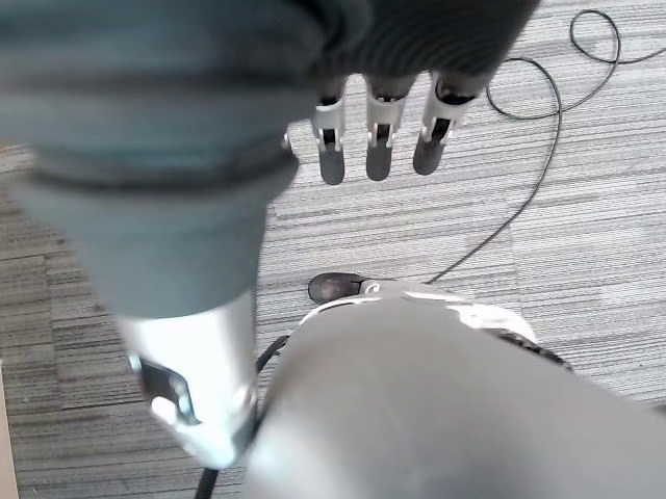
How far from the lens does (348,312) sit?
0.502 ft

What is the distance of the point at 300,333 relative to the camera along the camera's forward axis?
0.477 feet

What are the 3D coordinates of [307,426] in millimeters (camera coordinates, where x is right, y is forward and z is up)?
(-3, 102, -50)

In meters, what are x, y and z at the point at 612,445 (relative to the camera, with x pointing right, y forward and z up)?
(0.089, 0.097, -0.054)

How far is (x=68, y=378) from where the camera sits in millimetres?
602

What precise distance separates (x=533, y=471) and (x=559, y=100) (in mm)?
717

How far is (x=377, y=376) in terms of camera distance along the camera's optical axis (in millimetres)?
113

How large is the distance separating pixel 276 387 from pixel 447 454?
0.06 metres

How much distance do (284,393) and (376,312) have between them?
0.186 feet

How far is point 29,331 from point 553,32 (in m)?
1.10

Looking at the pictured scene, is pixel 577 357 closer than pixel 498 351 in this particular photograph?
No

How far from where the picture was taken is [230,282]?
0.06 meters

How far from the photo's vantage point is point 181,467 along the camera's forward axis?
597 millimetres

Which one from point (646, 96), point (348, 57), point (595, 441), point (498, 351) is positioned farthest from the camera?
point (646, 96)

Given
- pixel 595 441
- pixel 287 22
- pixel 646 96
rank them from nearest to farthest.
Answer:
pixel 287 22 < pixel 595 441 < pixel 646 96

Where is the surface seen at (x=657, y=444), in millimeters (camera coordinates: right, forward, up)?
(105, 98, -55)

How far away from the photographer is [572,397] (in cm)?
10.9

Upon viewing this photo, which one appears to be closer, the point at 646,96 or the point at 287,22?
the point at 287,22

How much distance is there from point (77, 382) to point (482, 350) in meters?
0.71

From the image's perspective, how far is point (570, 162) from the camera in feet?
1.93

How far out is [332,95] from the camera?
0.12 metres

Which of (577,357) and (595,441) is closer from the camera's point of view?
(595,441)

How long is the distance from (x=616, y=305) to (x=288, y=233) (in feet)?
2.01
